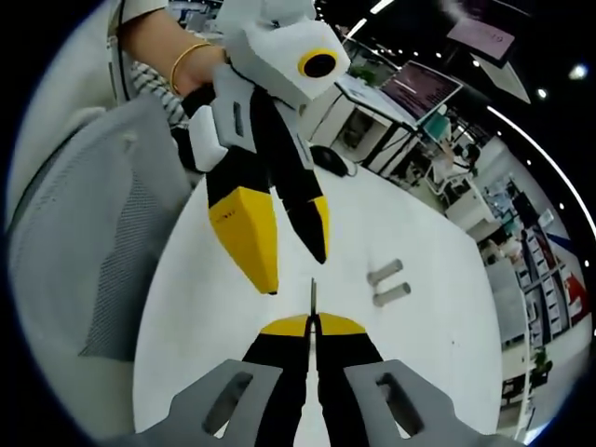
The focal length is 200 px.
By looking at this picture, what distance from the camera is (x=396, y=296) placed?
0.853 feet

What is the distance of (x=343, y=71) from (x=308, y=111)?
2.130 m

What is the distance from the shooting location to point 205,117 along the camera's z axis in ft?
0.229

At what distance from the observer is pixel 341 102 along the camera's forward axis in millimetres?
1362

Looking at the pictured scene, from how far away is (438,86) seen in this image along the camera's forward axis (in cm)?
41.3

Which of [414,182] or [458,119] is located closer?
[414,182]

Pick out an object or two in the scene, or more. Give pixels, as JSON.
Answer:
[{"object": "cotter pin", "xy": [314, 294]}]

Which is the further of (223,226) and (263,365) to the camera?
(223,226)

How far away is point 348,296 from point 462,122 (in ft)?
19.437

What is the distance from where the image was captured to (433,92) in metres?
0.429

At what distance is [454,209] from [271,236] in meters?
3.773

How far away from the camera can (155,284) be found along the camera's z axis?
0.558 ft

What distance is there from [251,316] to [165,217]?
0.565 ft

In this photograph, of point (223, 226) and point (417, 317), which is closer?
point (223, 226)

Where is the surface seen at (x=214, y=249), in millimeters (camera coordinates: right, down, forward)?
(-118, 27, 231)

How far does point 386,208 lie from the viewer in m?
0.470

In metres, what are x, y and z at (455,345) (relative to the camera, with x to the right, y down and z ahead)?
(0.365, 0.289, 0.319)

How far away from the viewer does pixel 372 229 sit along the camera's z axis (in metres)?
0.396
